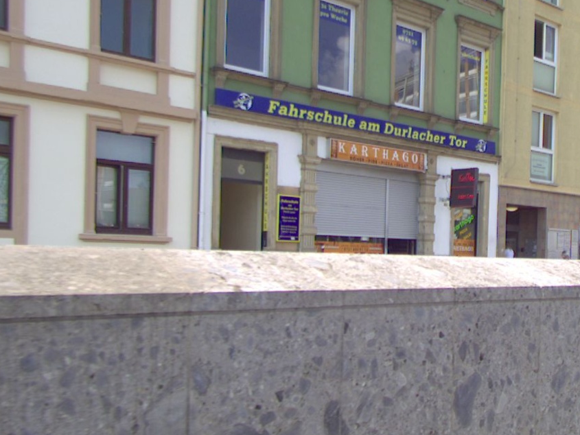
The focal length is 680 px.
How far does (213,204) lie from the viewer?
14.7m

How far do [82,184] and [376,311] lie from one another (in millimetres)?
11502

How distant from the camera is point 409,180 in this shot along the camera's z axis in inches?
702

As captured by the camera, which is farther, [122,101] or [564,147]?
[564,147]

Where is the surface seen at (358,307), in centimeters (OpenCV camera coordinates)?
(27, 34, 261)

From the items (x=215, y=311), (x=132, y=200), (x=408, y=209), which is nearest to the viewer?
(x=215, y=311)

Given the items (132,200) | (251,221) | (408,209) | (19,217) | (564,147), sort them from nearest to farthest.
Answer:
(19,217) → (132,200) → (251,221) → (408,209) → (564,147)

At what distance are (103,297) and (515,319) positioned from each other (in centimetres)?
186

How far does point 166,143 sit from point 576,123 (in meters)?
13.7

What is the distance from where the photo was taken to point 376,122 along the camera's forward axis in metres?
16.8

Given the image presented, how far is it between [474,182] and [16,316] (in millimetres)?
16094

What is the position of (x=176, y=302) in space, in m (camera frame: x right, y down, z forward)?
(-0.35, 0.26, 2.21)

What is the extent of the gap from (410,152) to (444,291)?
48.4 feet

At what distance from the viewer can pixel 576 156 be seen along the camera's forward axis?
69.3 ft

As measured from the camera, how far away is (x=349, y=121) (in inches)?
645

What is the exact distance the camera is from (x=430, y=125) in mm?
17902

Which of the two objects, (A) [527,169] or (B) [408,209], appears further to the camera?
(A) [527,169]

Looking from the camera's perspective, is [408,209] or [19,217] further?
[408,209]

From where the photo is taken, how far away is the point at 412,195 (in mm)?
17923

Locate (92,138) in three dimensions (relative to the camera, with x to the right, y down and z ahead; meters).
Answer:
(-3.55, -1.38, 13.47)

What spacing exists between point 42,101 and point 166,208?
280cm

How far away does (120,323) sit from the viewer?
2.12m

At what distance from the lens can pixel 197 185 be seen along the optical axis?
1441 centimetres
